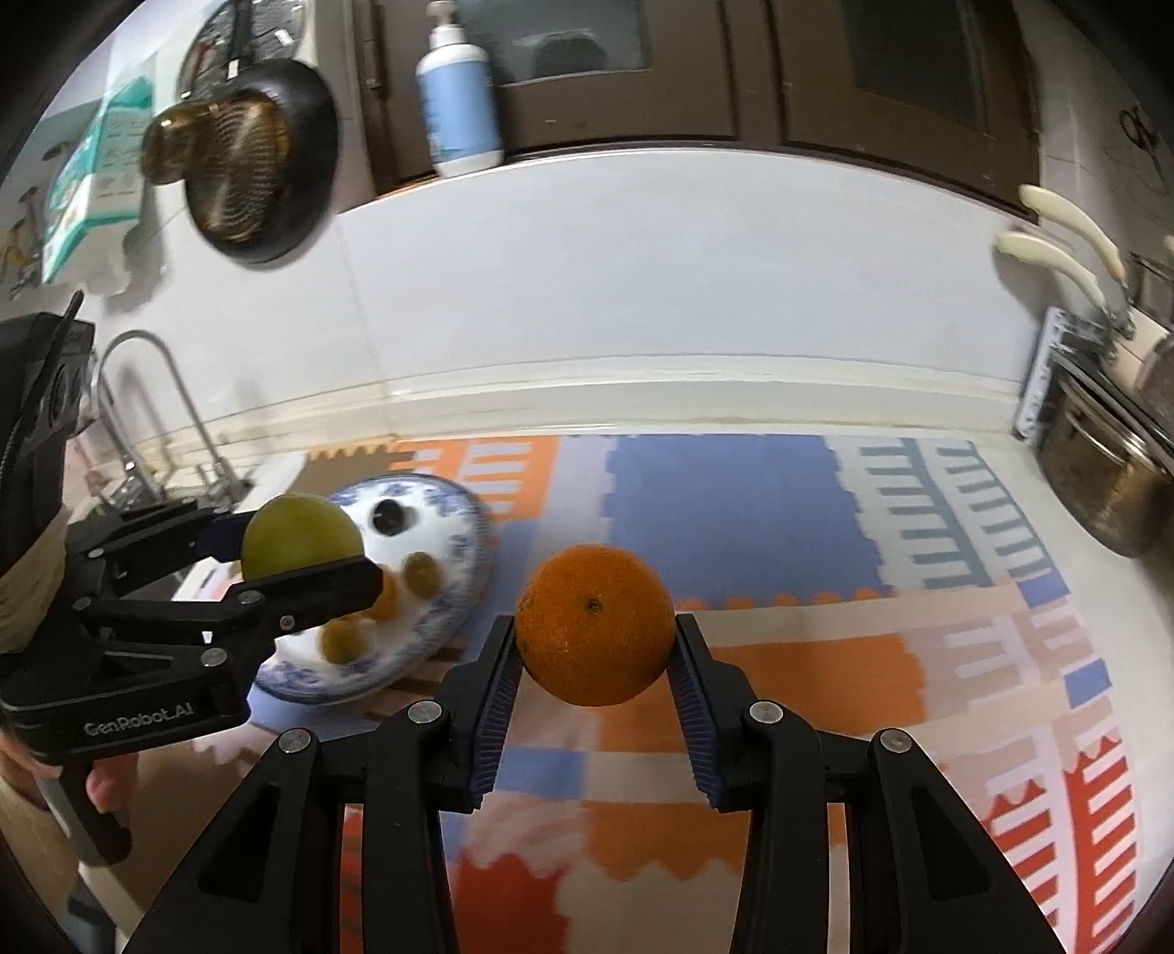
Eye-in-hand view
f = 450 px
Which horizontal direction in the image must a gripper holding the apple at (301, 540) go to deliver it to the orange at (593, 624), left or right?

right

If the apple at (301, 540) and the orange at (593, 624) were packed in a box in reverse order from how the photo shows them, which side would the apple at (301, 540) be on, right or left?

right

